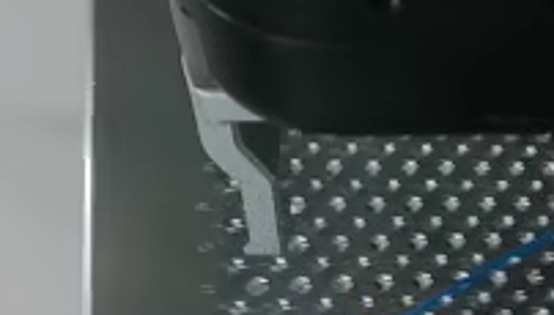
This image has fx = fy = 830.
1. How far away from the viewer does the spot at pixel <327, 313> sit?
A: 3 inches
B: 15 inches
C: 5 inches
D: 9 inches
B
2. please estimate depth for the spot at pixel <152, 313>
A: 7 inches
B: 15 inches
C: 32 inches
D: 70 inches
B
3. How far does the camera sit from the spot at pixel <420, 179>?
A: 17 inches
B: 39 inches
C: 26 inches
A
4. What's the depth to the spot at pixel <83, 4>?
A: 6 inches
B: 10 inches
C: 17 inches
C
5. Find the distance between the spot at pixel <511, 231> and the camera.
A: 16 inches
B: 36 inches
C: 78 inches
A
